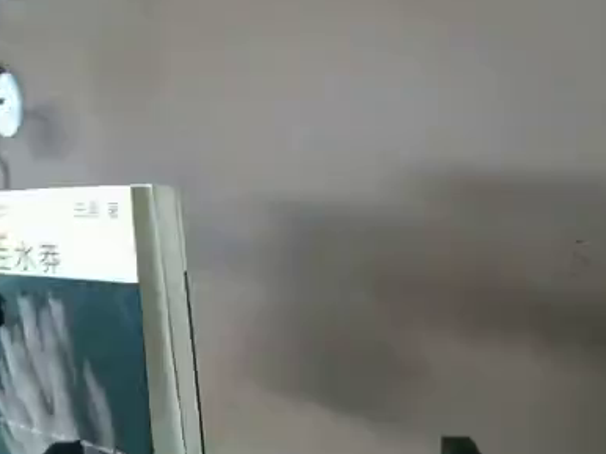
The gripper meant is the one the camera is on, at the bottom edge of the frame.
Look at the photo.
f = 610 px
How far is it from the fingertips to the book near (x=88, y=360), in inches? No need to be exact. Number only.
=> 9
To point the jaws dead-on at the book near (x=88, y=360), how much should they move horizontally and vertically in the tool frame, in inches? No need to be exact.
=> 5 to the left and 2 down
